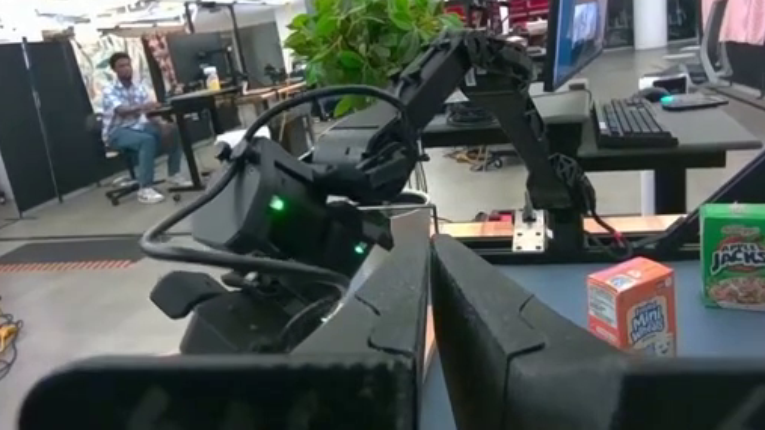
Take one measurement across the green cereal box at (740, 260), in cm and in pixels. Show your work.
Physical span ≈ 12.6 cm
Endpoints: (740, 204), (740, 308)
Apparent span = 308 - 204 = 104 px
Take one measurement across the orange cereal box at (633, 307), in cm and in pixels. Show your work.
Physical span ≈ 7.9 cm
Endpoints: (589, 307), (673, 307)
Apparent span = 673 - 589 = 84 px
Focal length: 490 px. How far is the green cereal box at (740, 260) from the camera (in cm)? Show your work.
Distance = focal length × physical span / apparent span = 490 × 12.6 / 104 = 59.4 cm
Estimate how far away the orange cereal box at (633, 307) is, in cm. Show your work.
Distance = focal length × physical span / apparent span = 490 × 7.9 / 84 = 46.1 cm
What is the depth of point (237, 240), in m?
0.291
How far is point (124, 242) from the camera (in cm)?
350.4
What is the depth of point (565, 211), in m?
0.744
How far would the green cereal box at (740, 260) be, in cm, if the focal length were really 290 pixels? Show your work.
Distance = focal length × physical span / apparent span = 290 × 12.6 / 104 = 35.1 cm
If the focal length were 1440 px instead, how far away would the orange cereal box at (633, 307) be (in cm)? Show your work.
Distance = focal length × physical span / apparent span = 1440 × 7.9 / 84 = 135.4 cm
